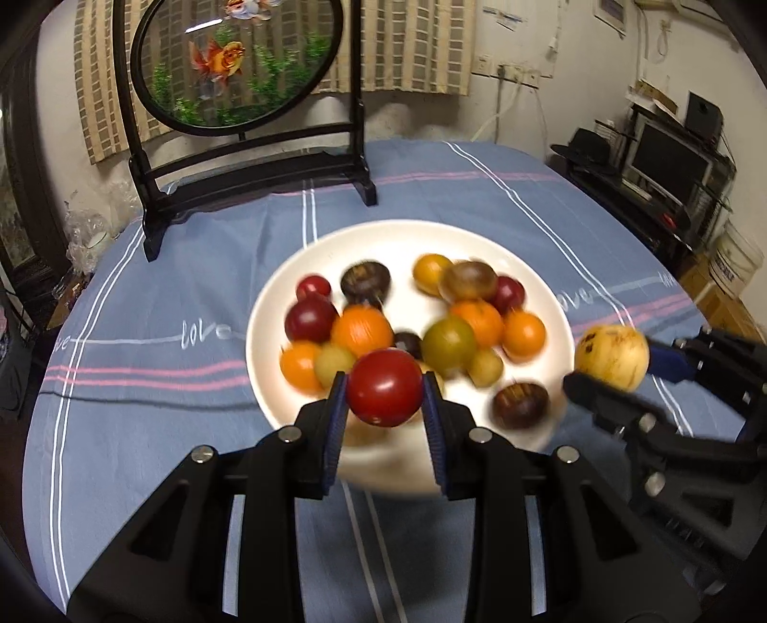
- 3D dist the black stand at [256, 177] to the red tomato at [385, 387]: 0.406 m.
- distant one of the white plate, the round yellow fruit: The white plate.
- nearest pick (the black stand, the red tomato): The red tomato.
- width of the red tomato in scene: 0.029 m.
